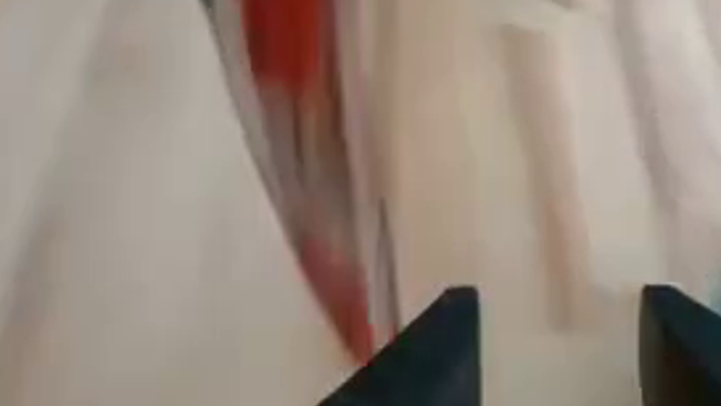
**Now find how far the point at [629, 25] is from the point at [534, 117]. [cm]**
approx 12.1 centimetres

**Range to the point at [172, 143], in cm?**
Close to 37.4 centimetres.

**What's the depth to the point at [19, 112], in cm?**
Maybe 36.7 centimetres.

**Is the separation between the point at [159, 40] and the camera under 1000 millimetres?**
yes

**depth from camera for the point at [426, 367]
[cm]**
About 8.0 centimetres from the camera.

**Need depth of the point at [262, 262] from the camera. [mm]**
347 millimetres from the camera.

